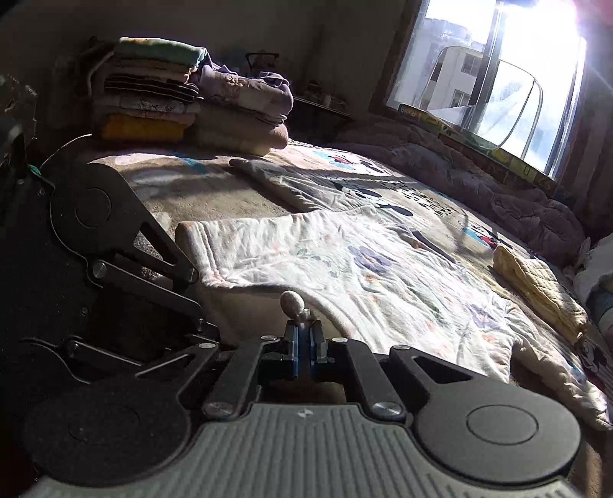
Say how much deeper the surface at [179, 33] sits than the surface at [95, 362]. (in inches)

43.5

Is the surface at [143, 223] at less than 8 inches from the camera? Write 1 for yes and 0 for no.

1

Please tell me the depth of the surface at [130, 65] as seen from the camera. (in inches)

15.1

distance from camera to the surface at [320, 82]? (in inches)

81.6

